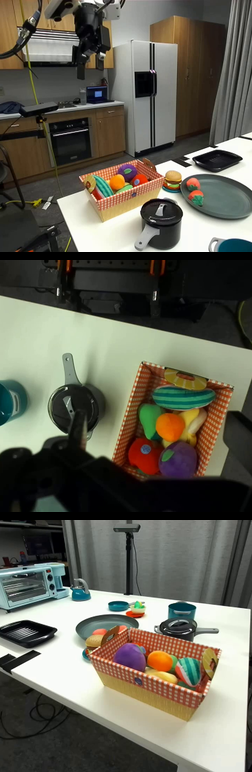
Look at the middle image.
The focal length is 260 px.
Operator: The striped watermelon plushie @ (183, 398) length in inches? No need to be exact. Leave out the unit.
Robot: 5
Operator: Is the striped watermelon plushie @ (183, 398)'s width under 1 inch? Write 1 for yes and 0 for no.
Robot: 0
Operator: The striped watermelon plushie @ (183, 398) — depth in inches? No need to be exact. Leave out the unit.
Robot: 19
